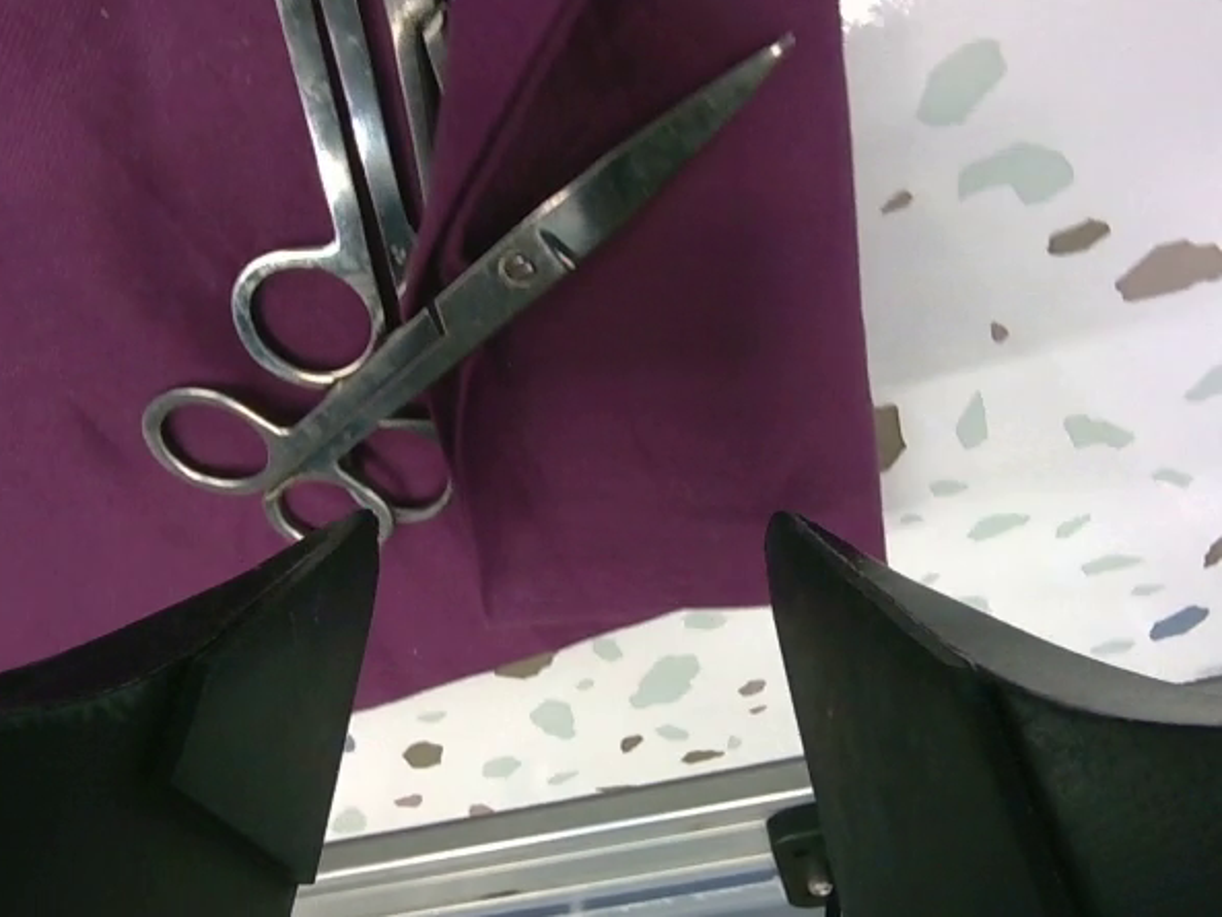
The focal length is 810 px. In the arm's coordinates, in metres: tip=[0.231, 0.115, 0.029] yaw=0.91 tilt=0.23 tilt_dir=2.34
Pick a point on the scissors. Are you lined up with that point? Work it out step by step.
Scissors: at (547, 248)
Where the gripper would land: (569, 472)
Error right in the picture ≈ -0.003 m
Error up in the picture ≈ 0.052 m
Picture right, in the arm's axes = (cos(yaw), sin(yaw)) = (cos(0.91), sin(0.91)) = (0.614, 0.790)
Picture up, in the arm's axes = (-sin(yaw), cos(yaw)) = (-0.790, 0.614)
Move = error right * picture right + error up * picture up = -0.003 * (0.614, 0.790) + 0.052 * (-0.790, 0.614) = (-0.043, 0.030) m
New position = tip + move = (0.231, 0.115) + (-0.043, 0.030) = (0.188, 0.145) m
Length of the move = sqrt((-0.043)^2 + 0.030^2) = 0.052 m
Lined up (within 0.02 m)? 0.052 >= 0.02, so no
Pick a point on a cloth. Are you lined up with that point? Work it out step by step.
Cloth: at (106, 149)
Where the gripper would land: (569, 472)
Error right in the picture ≈ -0.071 m
Error up in the picture ≈ 0.065 m
Picture right, in the arm's axes = (cos(yaw), sin(yaw)) = (cos(0.91), sin(0.91)) = (0.614, 0.790)
Picture up, in the arm's axes = (-sin(yaw), cos(yaw)) = (-0.790, 0.614)
Move = error right * picture right + error up * picture up = -0.071 * (0.614, 0.790) + 0.065 * (-0.790, 0.614) = (-0.095, -0.016) m
New position = tip + move = (0.231, 0.115) + (-0.095, -0.016) = (0.136, 0.099) m
Length of the move = sqrt((-0.095)^2 + (-0.016)^2) = 0.096 m
Lined up (within 0.02 m)? 0.096 >= 0.02, so no
